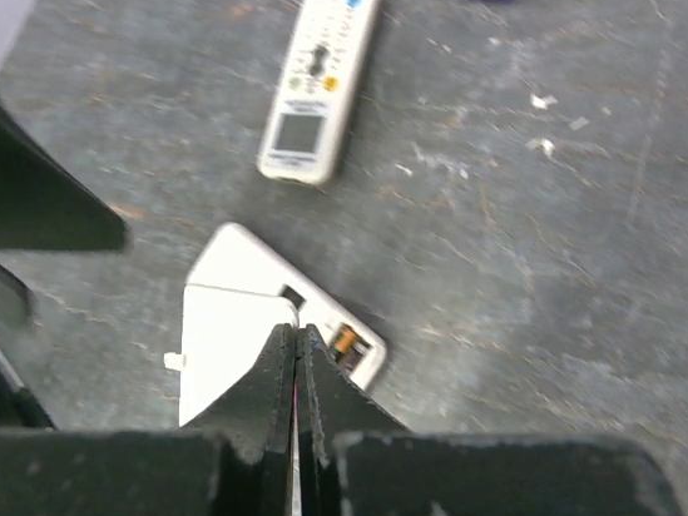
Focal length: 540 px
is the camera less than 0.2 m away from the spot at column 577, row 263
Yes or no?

No

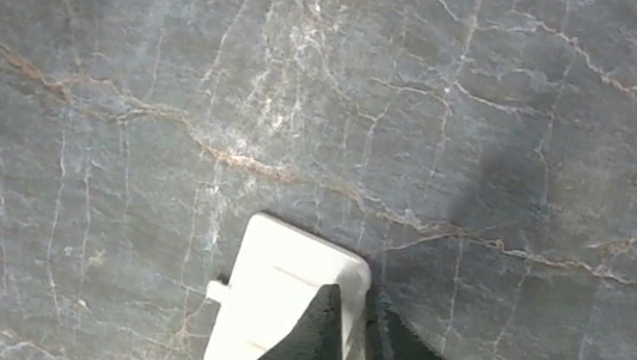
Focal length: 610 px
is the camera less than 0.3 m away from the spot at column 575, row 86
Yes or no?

Yes

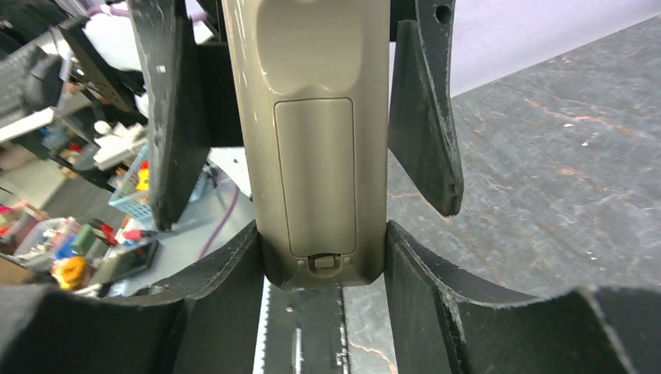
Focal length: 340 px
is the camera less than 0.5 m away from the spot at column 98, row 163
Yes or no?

No

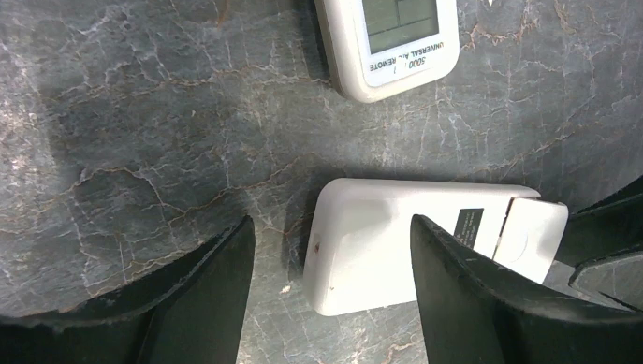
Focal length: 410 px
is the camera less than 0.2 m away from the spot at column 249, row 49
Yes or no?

Yes

